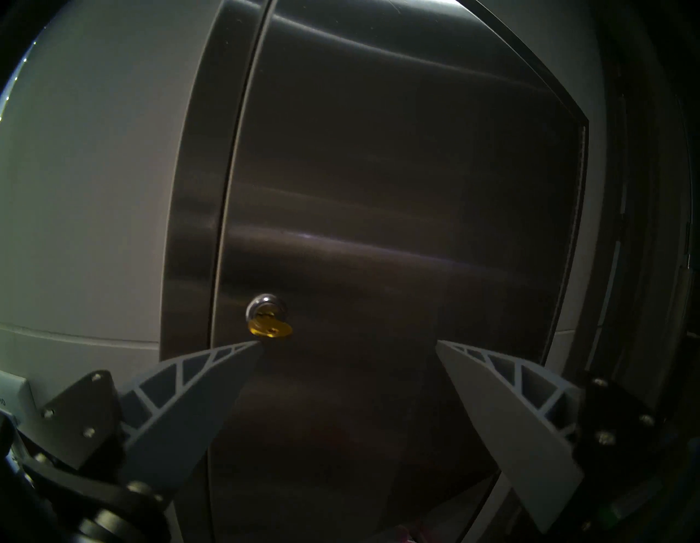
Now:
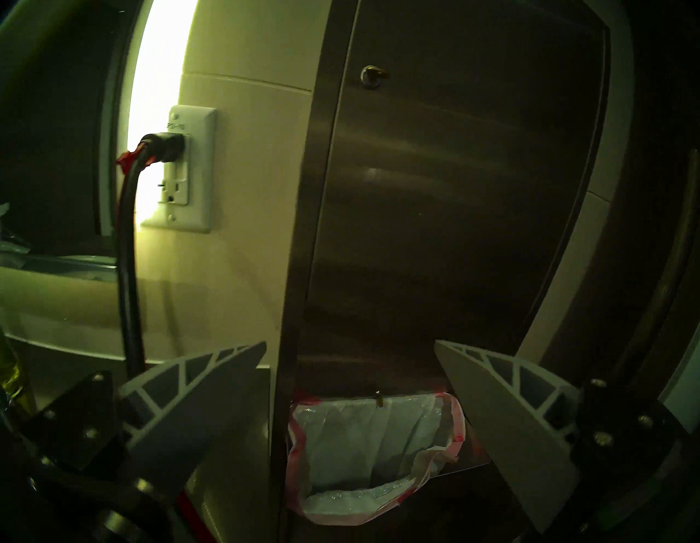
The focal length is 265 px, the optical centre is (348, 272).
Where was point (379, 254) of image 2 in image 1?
[309, 509]
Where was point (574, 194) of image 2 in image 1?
[541, 347]
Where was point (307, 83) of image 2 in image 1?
[150, 332]
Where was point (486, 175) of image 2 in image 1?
[444, 380]
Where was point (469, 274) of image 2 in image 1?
[429, 479]
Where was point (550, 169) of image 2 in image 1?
[517, 337]
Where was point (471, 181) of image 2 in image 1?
[427, 394]
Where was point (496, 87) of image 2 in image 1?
[457, 269]
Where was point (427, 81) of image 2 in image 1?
[359, 291]
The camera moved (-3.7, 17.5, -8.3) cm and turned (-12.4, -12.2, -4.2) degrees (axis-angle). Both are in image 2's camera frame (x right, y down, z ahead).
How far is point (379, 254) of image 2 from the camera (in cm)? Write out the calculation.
Match in image 1: (309, 509)
Lens distortion: too large to triangulate
Depth by eye ~ 32.2 cm
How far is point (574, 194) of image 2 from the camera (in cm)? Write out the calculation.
Match in image 1: (541, 347)
Lens distortion: too large to triangulate
Depth by eye ~ 35.8 cm
